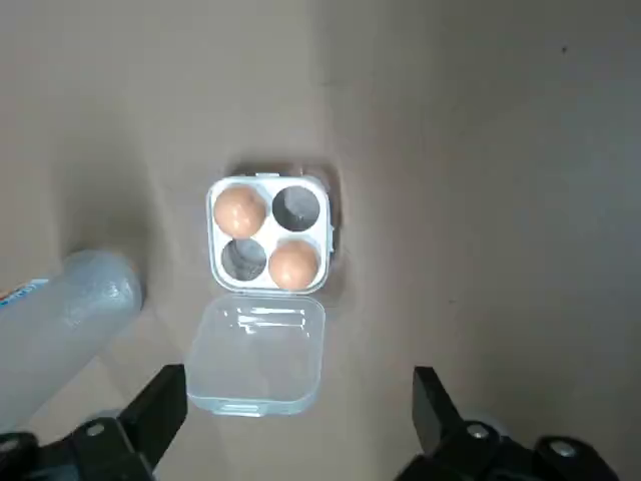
The sideways and vertical offset from the gripper's axis to the egg box at <296, 200> is 2 centimetres left and 7 centimetres up.
In the pointing direction, the distance still to close between the jaws and the egg box at <296, 200> is 19 centimetres.
